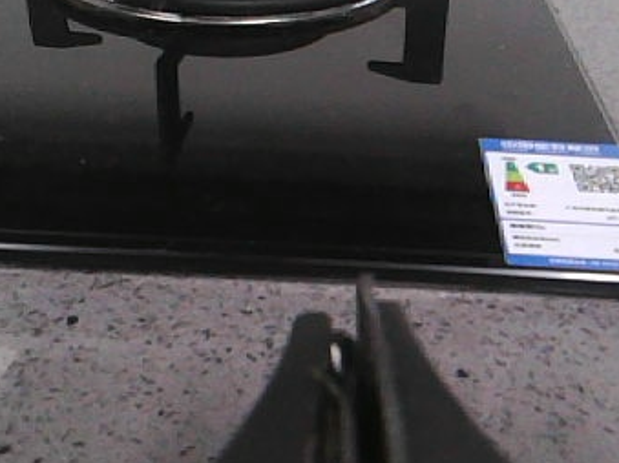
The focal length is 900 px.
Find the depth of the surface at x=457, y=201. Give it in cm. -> Around 26 cm
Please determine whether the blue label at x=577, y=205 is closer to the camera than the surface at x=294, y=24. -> Yes
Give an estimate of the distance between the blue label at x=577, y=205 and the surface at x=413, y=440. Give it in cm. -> Around 18 cm
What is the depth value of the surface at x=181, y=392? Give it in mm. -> Around 201 mm
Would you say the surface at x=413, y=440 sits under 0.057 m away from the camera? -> No
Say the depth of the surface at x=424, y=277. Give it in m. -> Around 0.23 m
